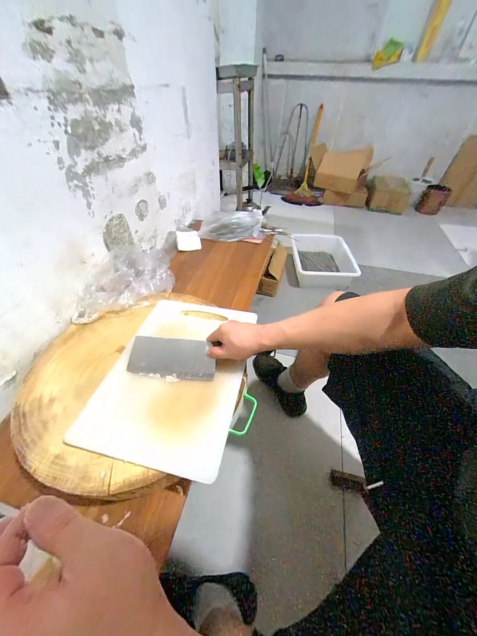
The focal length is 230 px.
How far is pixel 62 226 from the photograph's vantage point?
533mm

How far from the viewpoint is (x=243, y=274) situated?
1118 mm

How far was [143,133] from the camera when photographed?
2.337 ft

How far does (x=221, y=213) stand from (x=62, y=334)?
2.577 ft

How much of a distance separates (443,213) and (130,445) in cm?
275.6

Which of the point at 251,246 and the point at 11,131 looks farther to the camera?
the point at 251,246

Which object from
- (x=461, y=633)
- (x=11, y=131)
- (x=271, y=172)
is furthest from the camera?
(x=271, y=172)

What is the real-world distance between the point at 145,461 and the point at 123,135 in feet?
2.62

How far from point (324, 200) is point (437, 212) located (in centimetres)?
94.7

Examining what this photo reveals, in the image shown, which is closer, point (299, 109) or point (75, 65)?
point (75, 65)

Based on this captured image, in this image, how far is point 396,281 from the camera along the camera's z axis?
136.7 cm

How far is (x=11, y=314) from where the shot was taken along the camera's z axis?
45.8 cm

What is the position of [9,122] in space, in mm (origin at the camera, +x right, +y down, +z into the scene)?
(-395, -337, 402)

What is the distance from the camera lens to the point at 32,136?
440 millimetres

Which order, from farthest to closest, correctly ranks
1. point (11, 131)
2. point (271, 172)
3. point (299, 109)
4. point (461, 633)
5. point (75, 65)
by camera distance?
point (271, 172)
point (299, 109)
point (75, 65)
point (11, 131)
point (461, 633)

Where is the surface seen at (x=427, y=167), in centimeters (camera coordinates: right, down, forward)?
(161.3, -128.3, 198.6)

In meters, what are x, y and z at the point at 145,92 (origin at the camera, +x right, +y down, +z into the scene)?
(-0.328, -0.800, 0.826)

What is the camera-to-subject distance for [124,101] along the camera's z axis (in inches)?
24.43

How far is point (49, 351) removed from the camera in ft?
1.73

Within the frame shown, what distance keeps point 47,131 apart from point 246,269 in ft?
2.56

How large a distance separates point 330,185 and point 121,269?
7.095 ft

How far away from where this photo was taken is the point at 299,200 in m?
2.11

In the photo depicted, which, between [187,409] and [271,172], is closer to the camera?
[187,409]
